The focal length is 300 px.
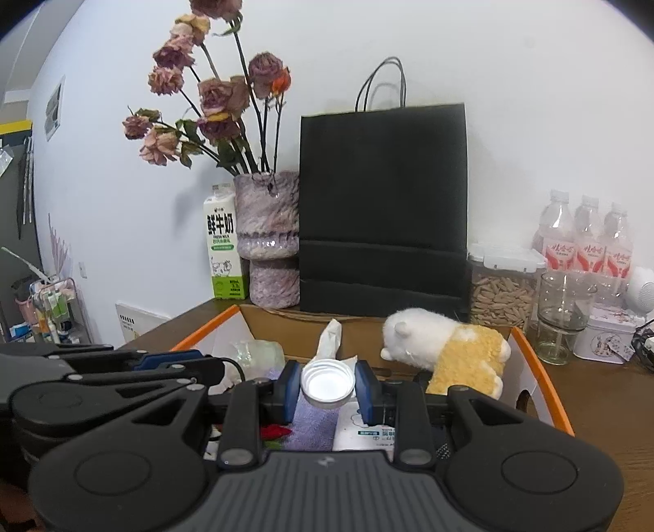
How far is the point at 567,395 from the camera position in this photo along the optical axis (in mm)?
258

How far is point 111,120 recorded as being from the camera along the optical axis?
2.528 ft

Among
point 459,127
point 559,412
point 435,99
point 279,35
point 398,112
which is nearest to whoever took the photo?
point 559,412

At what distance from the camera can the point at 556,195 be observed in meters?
0.351

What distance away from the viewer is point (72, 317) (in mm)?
1370

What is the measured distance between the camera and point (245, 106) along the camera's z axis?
385 millimetres

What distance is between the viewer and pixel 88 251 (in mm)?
1083

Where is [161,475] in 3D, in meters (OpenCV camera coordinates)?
(-0.032, 0.034, 0.044)

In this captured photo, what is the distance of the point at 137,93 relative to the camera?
0.682 meters

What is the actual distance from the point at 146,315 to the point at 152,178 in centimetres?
48.9

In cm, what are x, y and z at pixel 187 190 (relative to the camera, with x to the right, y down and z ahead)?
(-36.9, -27.6, 70.4)

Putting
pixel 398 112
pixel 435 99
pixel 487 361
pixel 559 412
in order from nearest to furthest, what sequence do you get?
pixel 559 412
pixel 487 361
pixel 398 112
pixel 435 99

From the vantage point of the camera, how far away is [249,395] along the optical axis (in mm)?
84

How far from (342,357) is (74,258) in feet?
5.384

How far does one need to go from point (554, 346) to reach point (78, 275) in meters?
1.886

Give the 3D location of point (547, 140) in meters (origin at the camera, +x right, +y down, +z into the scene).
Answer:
(0.359, -0.253, 0.354)

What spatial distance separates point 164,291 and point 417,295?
796mm

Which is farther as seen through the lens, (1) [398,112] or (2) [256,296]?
(2) [256,296]

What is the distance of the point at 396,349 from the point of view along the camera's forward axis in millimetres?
271

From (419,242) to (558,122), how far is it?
339 mm

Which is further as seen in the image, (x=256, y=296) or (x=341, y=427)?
(x=256, y=296)

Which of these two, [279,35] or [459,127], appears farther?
[279,35]

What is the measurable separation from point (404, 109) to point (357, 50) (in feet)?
0.697
